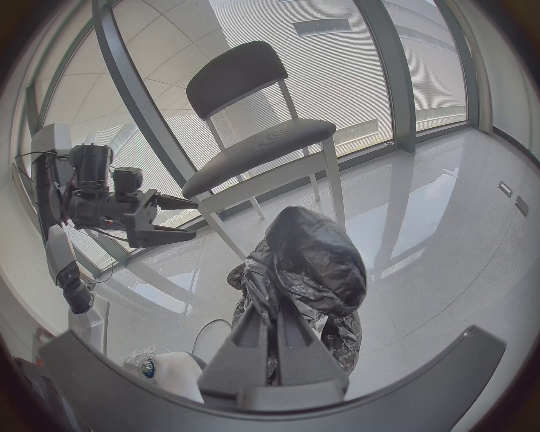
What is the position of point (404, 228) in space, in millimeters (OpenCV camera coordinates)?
(523, 49, 440)

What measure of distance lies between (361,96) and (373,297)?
42.57 inches

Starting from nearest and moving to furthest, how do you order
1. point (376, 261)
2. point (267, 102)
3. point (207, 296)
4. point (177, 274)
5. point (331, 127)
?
point (331, 127) < point (376, 261) < point (207, 296) < point (267, 102) < point (177, 274)

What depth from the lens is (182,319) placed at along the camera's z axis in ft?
1.760

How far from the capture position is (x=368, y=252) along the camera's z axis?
455mm

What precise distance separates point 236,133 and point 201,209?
633mm

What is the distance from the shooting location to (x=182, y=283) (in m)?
0.715

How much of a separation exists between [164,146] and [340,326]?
3.214 feet

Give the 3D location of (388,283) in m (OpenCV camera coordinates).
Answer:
(0.368, 0.210, 0.347)

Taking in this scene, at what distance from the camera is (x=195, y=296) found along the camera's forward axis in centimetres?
61.8

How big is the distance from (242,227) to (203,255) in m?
0.298

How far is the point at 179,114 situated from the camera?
0.661 m

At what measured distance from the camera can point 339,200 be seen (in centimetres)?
34.4

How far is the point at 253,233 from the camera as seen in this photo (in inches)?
31.06

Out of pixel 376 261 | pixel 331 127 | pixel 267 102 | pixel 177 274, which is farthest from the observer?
pixel 177 274

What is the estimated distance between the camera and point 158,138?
1.950 feet

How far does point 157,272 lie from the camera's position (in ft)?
2.941

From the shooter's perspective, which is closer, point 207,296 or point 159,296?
point 207,296

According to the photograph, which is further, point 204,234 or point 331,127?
point 204,234

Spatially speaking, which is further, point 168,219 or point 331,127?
point 168,219

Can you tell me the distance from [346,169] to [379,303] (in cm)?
80.4

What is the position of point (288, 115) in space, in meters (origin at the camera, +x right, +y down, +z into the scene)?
(0.104, -0.574, 0.728)

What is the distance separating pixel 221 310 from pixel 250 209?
637 mm
